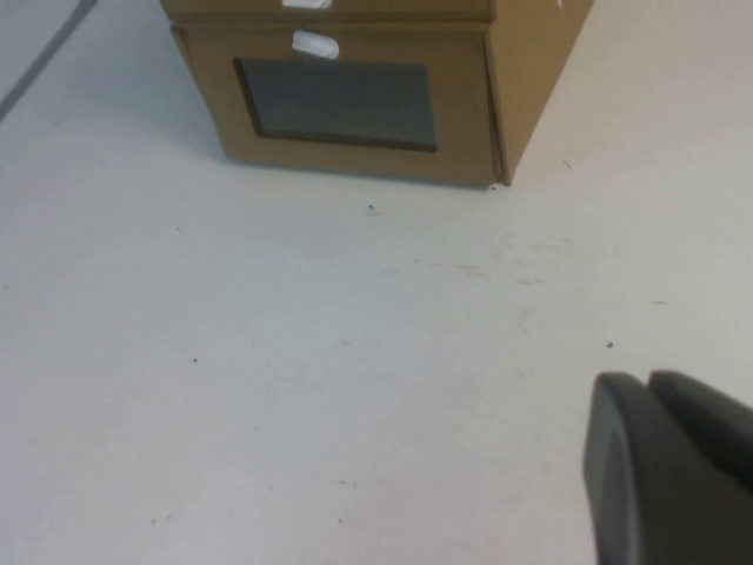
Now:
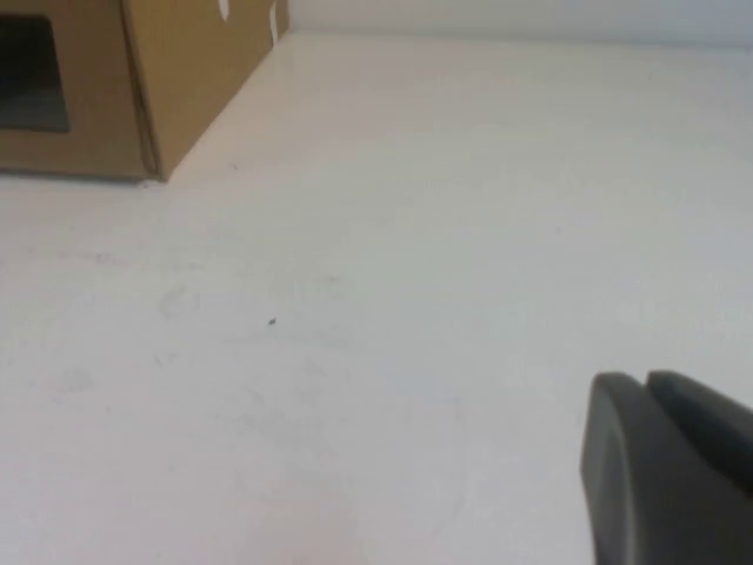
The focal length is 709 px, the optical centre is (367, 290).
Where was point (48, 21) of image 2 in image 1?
[425, 68]
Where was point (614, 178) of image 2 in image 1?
out of view
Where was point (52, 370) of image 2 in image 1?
[447, 374]
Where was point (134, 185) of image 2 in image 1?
[484, 189]
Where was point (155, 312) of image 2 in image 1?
[514, 327]
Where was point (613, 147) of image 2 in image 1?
out of view
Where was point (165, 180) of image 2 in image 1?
[509, 183]
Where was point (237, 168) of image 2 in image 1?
[571, 168]
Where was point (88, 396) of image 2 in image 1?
[474, 400]
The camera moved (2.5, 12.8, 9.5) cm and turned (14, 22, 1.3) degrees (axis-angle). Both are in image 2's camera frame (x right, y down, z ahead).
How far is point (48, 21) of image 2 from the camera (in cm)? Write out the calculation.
In image 1: (425, 68)
Lens distortion: small
Corrected for the turn = (425, 68) rotated by (-14, -22, -1.3) degrees = (145, 246)
Parallax in y = 246 - 21 = 225 px
Pixels from centre = 246 - 290 = -44 px
Depth = (focal length × move down - pixels from centre × move ahead) / parallax = (709 × 12.8 - (-44) × 9.5) / 225 = (9075.2 - (-418)) / 225 = 9493.2 / 225 = 42.2 cm
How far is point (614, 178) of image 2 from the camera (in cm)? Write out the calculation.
In image 1: out of view, so can't triangulate
Depth by eye ≈ 47.8 cm
